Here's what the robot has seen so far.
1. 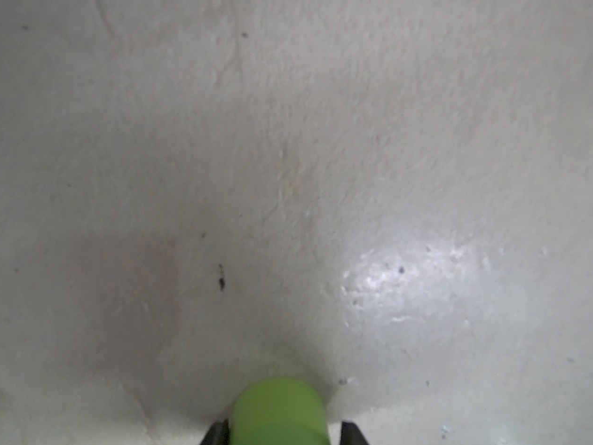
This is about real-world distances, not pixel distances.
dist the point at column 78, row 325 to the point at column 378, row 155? 9.2 cm
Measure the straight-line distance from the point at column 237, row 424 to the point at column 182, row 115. Just about 7.9 cm.
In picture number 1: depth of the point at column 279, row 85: 7.4 cm or so.
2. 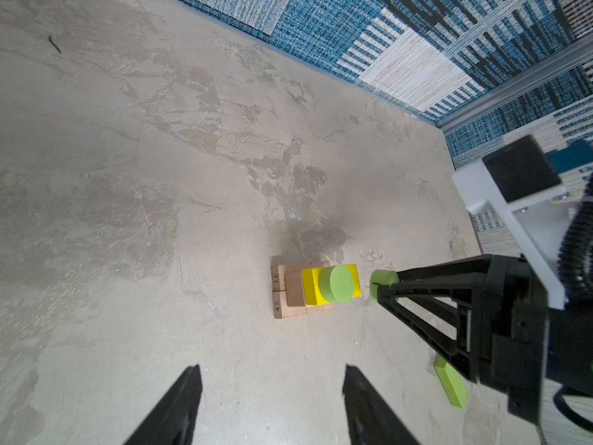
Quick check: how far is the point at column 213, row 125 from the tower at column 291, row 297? About 19.5 cm apart.
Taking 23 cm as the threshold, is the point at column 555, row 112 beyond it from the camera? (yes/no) Yes.
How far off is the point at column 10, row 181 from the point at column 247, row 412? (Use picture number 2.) 25.2 cm or so.
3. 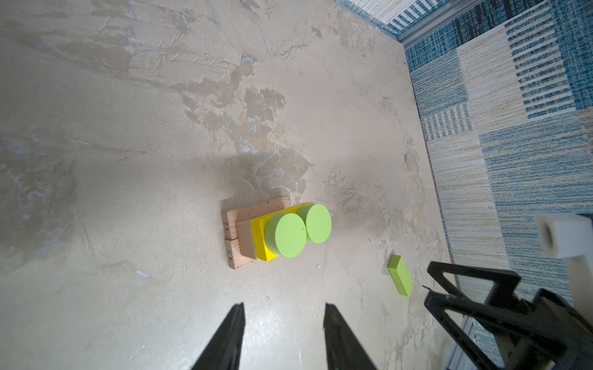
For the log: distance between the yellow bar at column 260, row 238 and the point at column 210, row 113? Looks like 12.7 cm.
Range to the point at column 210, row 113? It's about 20.9 cm away.
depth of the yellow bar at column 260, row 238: It's roughly 16.1 cm from the lens.
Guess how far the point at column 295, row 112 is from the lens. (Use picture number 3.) Looks like 28.0 cm.
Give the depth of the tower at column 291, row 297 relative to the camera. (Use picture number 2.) It's about 25.1 cm away.
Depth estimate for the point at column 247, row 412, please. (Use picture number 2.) The depth is 22.1 cm.
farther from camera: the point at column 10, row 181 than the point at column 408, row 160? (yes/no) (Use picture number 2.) No.
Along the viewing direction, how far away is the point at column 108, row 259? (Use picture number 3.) Roughly 14.8 cm from the viewpoint.
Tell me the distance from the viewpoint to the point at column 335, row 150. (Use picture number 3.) It's 32.2 cm away.
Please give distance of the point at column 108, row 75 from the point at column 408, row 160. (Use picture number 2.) 51.6 cm
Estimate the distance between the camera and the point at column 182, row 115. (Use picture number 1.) Roughly 7.4 cm.
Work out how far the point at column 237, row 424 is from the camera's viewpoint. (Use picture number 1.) Roughly 8.8 cm from the viewpoint.
